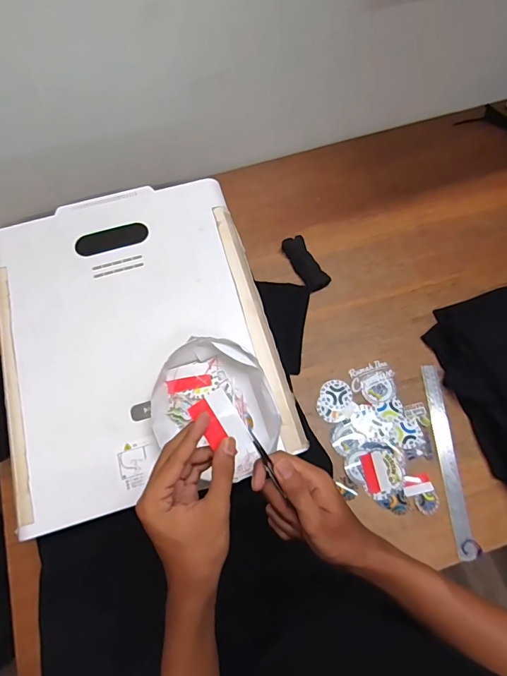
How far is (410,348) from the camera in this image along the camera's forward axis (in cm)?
80.6

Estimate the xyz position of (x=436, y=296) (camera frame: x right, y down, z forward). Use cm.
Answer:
(37.4, -8.6, 84.9)

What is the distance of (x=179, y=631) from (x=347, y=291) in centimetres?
66.7

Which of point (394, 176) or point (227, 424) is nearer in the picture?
point (227, 424)

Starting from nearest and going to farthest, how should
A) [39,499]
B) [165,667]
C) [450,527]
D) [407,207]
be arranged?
[165,667] → [39,499] → [450,527] → [407,207]

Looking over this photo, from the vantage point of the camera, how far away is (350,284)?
862 millimetres

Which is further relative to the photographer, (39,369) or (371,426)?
(371,426)

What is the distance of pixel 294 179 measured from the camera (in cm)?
101.9

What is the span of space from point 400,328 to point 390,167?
405 mm

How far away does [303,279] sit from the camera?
2.804 feet

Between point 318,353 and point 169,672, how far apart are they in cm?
56.4

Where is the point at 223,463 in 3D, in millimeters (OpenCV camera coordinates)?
(-27, 114, 375)

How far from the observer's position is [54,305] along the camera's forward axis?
2.166ft

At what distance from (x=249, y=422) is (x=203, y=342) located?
0.426 feet

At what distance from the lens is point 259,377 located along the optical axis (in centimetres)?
57.0

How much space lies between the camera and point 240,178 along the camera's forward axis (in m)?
1.040

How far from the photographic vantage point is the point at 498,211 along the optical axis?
0.902 m

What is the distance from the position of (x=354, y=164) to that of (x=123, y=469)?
84.2cm

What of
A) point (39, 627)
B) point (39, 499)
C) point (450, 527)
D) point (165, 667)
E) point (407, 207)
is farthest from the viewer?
point (407, 207)

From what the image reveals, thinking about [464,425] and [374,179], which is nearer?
[464,425]

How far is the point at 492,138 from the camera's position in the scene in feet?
3.250

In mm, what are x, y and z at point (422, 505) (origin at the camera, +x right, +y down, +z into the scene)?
(285, 282, 700)

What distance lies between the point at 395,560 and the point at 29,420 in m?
0.507
